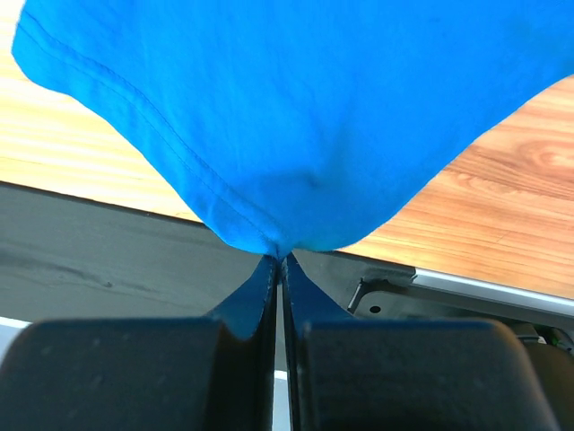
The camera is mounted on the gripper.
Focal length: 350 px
<question>How do the surface at <438, 95> and the surface at <31, 321> compare, which is closer to the camera?</question>
<answer>the surface at <438, 95></answer>
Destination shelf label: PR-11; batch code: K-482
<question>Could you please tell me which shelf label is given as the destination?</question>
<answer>PR-11</answer>
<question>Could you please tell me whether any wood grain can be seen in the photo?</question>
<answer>Yes, wood grain can be seen on the surface.</answer>
<question>In this image, which is closer: the surface at <43, 198> or the cloth near <296, 108>?</question>
<answer>the cloth near <296, 108></answer>
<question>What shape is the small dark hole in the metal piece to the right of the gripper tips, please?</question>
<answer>Round</answer>
<question>How far does the surface at <94, 163> lie from the point of view of this shot? I need it in cm.</question>
<answer>approximately 16.9cm</answer>
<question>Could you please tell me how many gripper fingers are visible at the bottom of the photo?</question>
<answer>Two fingers</answer>
